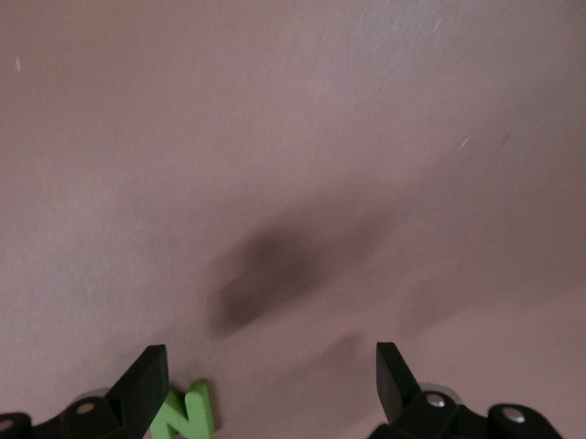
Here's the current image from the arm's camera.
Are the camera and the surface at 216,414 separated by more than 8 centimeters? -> Yes.
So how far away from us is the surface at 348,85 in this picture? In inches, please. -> 5.9 inches.
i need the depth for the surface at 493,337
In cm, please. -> 17.2 centimeters.
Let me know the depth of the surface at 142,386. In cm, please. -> 12.5 centimeters.
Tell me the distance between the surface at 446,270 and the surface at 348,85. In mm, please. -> 96 millimeters.
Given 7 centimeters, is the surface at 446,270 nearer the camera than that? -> No.
